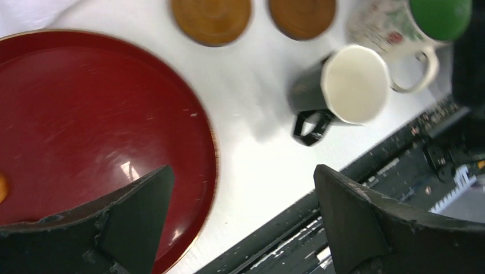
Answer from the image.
If this image were projected onto a see-through screen, is the white mug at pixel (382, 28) on the left or right for viewers on the projector's side? right
To place a caption next to the white mug outside the gap between the white mug and the gripper, should it sit to the right or left of the white mug? right
Suppose the image is cut down the middle and the two halves trade places. Would the part of the dark red tray at pixel (103, 117) then sit in the left-hand half? no
